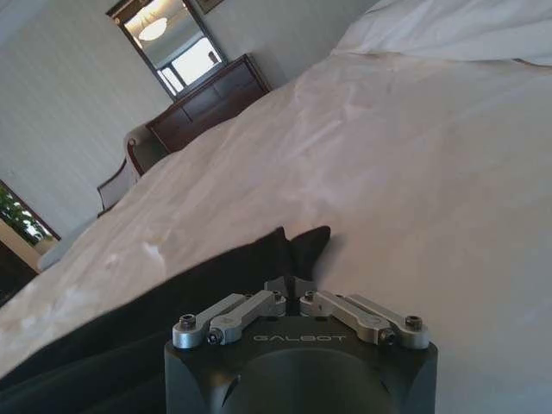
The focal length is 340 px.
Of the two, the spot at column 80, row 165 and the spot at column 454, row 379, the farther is the spot at column 80, row 165.
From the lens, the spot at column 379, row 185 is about 333 mm away.
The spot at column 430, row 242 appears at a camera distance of 240 mm.
